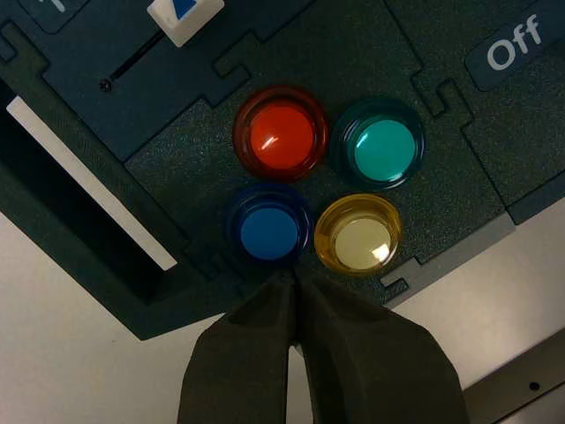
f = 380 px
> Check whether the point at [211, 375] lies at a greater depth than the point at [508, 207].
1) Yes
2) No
2
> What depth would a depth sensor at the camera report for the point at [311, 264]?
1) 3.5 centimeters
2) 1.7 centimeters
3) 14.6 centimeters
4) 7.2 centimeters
3
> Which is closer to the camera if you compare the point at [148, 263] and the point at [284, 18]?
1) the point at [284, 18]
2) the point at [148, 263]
1
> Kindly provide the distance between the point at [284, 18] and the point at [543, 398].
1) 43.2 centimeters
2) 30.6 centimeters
1
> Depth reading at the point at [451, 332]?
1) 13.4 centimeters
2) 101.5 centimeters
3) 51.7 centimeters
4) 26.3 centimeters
4
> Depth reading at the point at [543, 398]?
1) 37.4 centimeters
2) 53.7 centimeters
1
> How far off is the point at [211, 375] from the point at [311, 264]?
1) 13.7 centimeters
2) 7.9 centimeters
2
